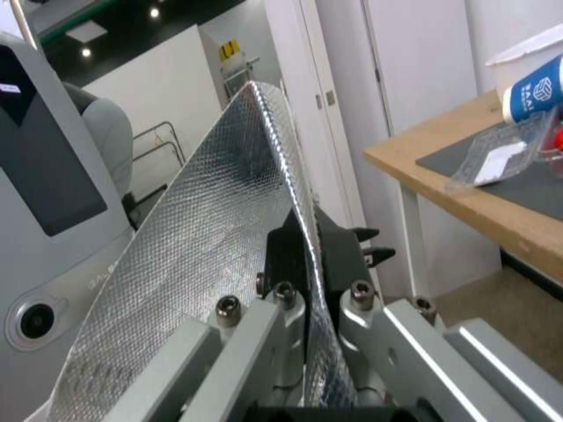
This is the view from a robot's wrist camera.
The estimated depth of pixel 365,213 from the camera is 4 feet.
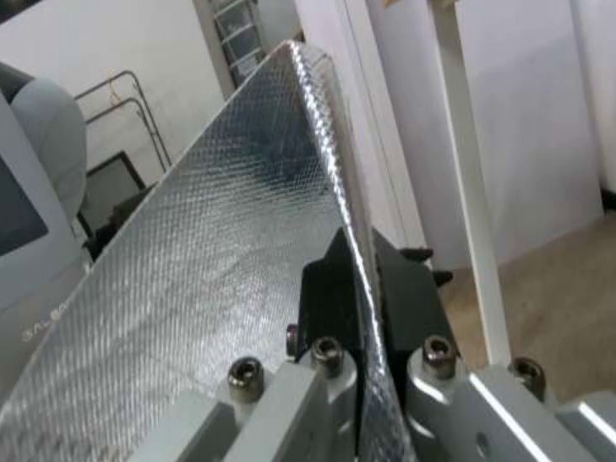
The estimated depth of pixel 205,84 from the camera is 10 feet.
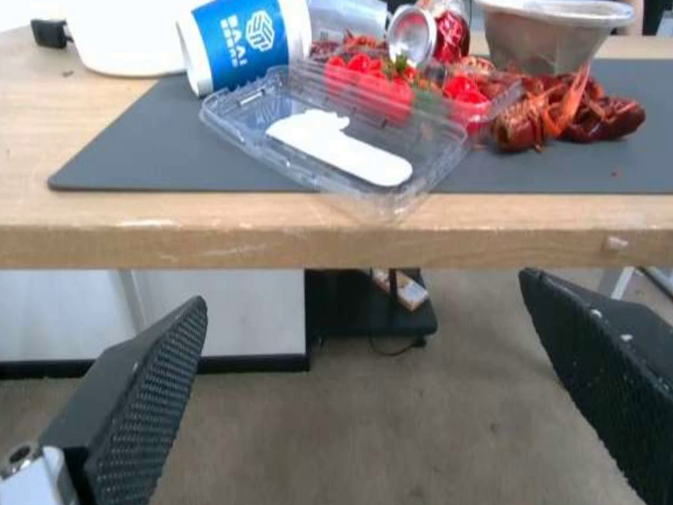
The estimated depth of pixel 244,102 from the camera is 1 foot.
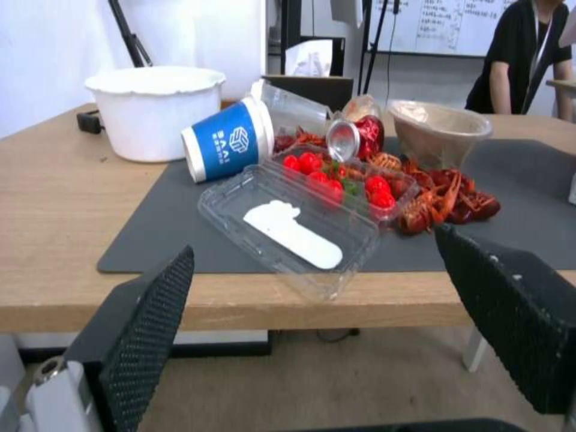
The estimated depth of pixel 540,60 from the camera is 5 feet.
